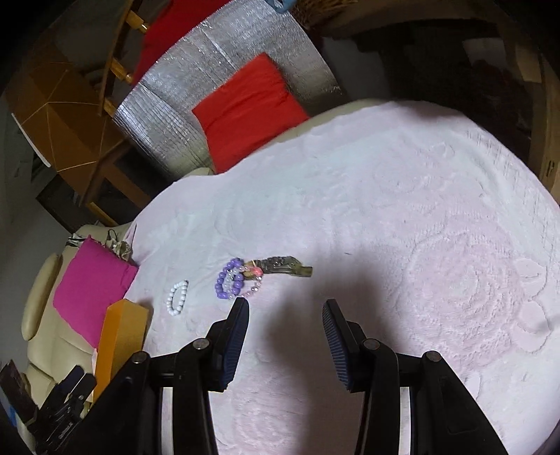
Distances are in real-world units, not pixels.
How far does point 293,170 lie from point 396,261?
0.260 meters

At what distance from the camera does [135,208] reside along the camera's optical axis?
97.6 cm

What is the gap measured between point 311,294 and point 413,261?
104mm

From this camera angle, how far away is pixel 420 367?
0.202ft

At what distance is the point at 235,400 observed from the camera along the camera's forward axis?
177mm

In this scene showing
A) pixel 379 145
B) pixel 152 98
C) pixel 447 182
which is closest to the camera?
pixel 447 182

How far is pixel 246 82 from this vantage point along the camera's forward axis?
25.41 inches

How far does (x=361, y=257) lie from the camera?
20.4 centimetres

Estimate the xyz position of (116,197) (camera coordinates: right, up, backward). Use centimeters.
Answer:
(-92.3, 27.0, -90.5)

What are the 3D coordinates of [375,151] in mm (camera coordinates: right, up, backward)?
(137, 142, -279)

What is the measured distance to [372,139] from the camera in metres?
0.299

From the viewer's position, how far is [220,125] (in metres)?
0.724

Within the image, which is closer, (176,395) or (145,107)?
(176,395)

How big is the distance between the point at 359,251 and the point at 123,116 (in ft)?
4.117

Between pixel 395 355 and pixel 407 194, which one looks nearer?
pixel 395 355

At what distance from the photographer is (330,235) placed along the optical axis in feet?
0.793

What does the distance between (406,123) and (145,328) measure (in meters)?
0.636
